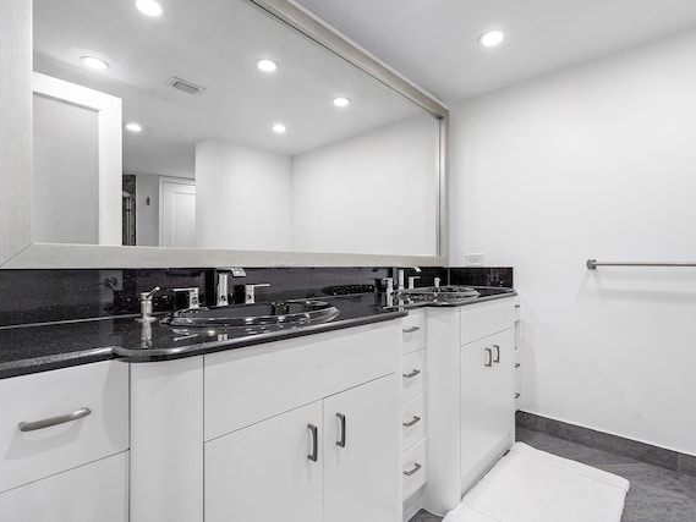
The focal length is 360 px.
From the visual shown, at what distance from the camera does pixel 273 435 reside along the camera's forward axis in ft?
3.04

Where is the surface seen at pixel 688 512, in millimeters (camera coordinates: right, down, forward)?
(1434, 1061, 1470)

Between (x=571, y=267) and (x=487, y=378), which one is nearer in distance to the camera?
(x=487, y=378)

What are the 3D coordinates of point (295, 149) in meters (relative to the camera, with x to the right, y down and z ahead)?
(-0.25, -0.53, 1.75)

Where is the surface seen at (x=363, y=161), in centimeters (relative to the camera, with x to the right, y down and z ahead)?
(10, -58, 213)

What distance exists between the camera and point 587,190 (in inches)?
81.1

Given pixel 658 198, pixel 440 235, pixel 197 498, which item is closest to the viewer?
pixel 197 498

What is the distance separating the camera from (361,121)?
2.10 m

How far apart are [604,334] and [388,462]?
155 cm

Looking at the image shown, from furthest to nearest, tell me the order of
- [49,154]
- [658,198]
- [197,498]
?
[658,198]
[49,154]
[197,498]

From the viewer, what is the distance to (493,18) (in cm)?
174

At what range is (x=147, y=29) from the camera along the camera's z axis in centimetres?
123

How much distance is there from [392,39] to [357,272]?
4.12ft

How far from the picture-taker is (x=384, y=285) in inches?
82.3

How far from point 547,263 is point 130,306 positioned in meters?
2.19

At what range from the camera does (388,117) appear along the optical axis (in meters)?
2.26

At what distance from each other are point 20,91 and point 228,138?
629 mm

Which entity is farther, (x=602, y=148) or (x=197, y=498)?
(x=602, y=148)

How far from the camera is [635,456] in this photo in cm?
190

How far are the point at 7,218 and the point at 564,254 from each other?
2.48 m

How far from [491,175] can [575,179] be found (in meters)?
0.52

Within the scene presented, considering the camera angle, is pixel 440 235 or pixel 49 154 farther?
pixel 440 235

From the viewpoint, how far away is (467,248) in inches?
101
